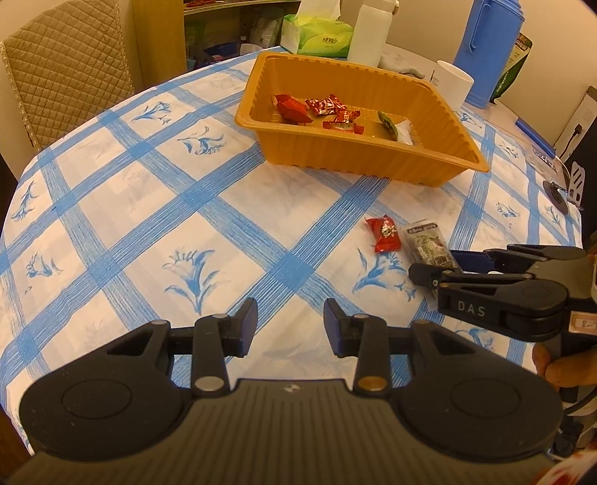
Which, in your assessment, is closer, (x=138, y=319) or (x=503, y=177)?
(x=138, y=319)

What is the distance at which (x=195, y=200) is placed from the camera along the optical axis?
257mm

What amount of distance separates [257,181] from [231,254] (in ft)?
0.287

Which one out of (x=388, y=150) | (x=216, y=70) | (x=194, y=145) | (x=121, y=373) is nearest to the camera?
(x=121, y=373)

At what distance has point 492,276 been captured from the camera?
146 mm

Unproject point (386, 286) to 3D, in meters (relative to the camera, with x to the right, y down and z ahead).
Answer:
(0.082, 0.044, 0.228)

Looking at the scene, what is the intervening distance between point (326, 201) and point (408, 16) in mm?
1263

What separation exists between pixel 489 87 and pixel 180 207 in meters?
0.724

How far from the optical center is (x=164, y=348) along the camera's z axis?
3.04 inches

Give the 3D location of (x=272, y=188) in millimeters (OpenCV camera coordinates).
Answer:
(-19, -48, 275)

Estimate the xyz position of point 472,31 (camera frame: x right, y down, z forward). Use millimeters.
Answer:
(396, -446, 384)

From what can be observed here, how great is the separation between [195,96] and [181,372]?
0.373m

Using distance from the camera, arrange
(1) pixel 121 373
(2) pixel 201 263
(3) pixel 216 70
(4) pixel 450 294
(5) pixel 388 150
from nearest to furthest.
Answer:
(1) pixel 121 373 < (4) pixel 450 294 < (2) pixel 201 263 < (5) pixel 388 150 < (3) pixel 216 70

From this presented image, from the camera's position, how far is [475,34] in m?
0.394

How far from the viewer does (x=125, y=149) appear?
0.291m

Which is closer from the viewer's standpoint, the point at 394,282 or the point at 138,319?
the point at 138,319

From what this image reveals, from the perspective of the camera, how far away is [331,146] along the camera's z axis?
0.256 m

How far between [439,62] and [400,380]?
0.562m

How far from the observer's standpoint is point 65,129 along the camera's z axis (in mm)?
671

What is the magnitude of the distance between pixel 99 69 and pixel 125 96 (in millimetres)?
160

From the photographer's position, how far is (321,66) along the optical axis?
0.351 meters

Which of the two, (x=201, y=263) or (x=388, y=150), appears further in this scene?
(x=388, y=150)

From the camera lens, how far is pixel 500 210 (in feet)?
1.018
